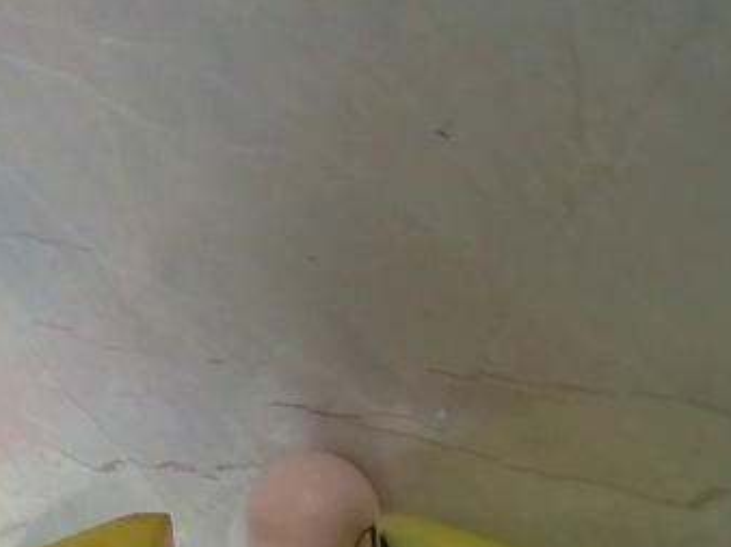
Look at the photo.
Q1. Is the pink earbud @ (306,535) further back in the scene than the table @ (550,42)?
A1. Yes

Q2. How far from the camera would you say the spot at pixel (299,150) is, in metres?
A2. Somewhere near 0.078 m.

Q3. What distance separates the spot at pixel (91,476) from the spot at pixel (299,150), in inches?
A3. Around 4.1 in, point to point.

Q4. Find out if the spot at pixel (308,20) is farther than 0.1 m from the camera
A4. No

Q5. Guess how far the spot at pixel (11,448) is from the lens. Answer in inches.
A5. 7.1 in from the camera.

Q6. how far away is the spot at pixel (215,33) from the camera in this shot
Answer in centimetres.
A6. Its depth is about 7.5 cm.

